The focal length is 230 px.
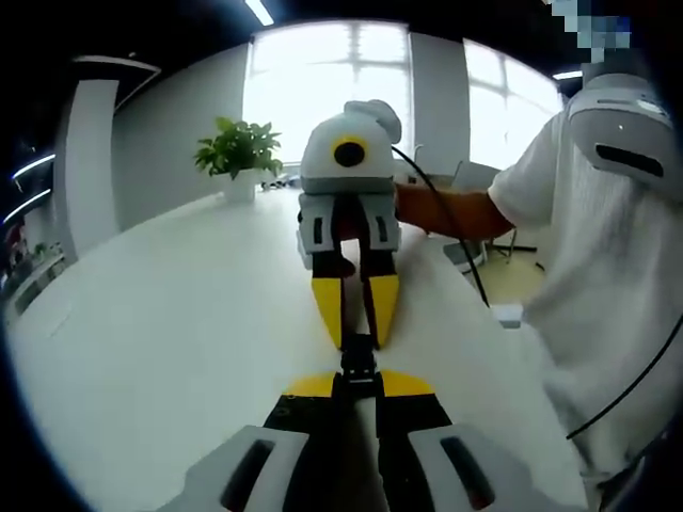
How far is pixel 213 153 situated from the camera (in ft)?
2.248

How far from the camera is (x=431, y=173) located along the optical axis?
2.084m

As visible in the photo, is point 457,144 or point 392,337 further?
point 457,144

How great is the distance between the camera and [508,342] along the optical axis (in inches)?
5.39

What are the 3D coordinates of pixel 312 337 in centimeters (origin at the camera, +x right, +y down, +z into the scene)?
(-2.8, 5.0, 15.4)

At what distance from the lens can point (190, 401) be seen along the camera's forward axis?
9.2 centimetres

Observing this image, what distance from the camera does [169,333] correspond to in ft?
0.462

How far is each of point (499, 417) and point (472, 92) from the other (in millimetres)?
2880

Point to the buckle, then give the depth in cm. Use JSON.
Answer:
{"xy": [358, 357], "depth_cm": 13.1}

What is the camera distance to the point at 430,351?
5.49 inches

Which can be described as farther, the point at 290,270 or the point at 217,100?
the point at 217,100

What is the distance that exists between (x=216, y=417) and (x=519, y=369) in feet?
0.633

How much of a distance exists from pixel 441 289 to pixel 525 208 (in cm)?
17.4

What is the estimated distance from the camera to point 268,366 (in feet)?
0.418

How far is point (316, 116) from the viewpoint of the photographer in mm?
1933

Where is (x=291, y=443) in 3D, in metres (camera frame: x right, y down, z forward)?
(-0.018, 0.053, 0.051)

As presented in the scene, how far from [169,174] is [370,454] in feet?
10.287
